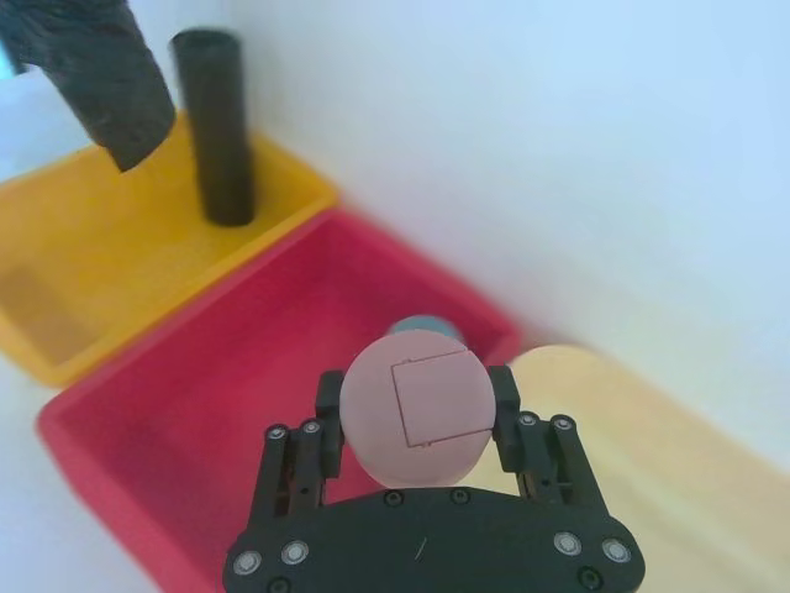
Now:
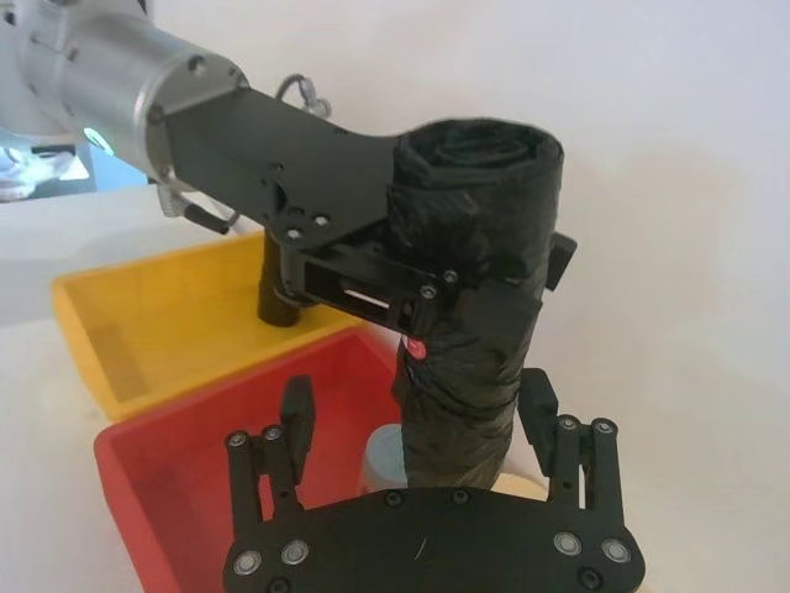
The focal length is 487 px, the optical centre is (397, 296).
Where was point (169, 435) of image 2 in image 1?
[135, 388]
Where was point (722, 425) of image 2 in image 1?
out of view
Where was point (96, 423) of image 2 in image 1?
[38, 390]
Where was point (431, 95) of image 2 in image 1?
out of view
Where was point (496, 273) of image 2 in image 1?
out of view
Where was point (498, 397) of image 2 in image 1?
moved
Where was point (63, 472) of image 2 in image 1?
[15, 458]
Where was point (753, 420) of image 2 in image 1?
out of view
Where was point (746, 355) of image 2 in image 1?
out of view
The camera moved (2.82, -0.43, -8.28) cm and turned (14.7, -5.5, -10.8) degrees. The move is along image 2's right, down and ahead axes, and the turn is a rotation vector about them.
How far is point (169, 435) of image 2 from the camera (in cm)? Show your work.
Same point in image 1: (135, 388)
Lens distortion: small
With the camera's turn undone = (135, 388) rotated by (-14.7, 5.5, 10.8) degrees = (152, 468)
Disparity in y = 468 - 435 = 33 px
Pixels from centre = 468 - 296 = 172 px
Depth = (focal length × move down - pixels from centre × move ahead) / disparity = (487 × (-0.43) - 172 × (-8.28)) / 33 = (-209.41 - (-1424.16)) / 33 = 1214.75 / 33 = 36.8 cm
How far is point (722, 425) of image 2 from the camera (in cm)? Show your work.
Same point in image 1: out of view, so can't triangulate
Depth ≈ 25.6 cm
